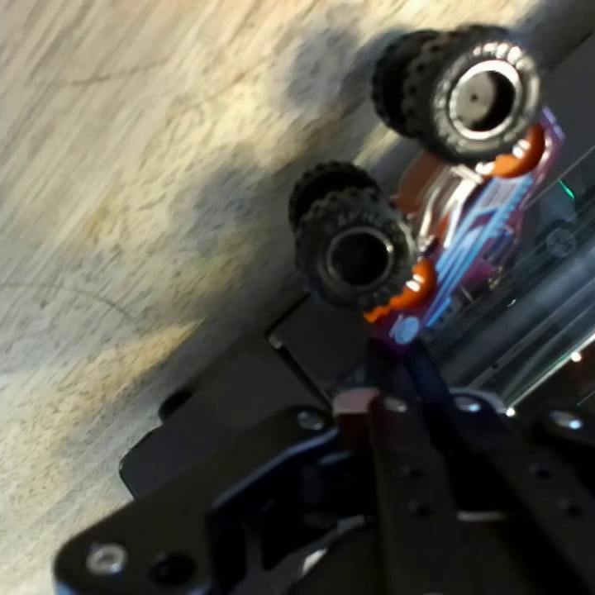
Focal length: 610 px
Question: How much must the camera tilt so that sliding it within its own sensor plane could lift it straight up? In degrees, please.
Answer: 26

